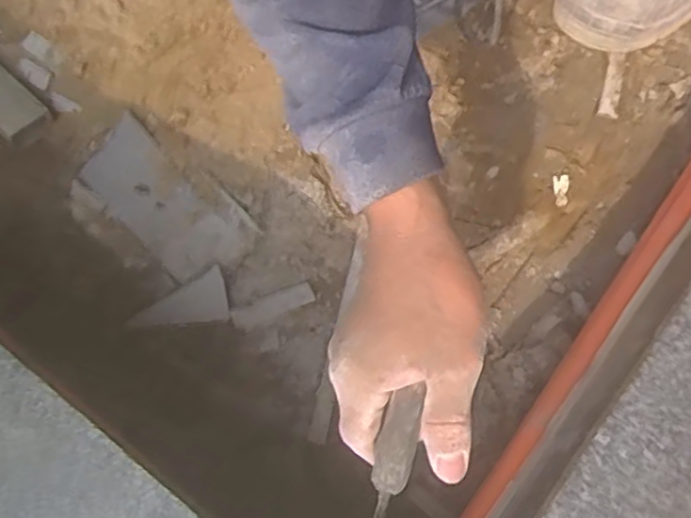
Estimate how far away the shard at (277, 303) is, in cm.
53.2
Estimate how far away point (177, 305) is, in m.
0.522
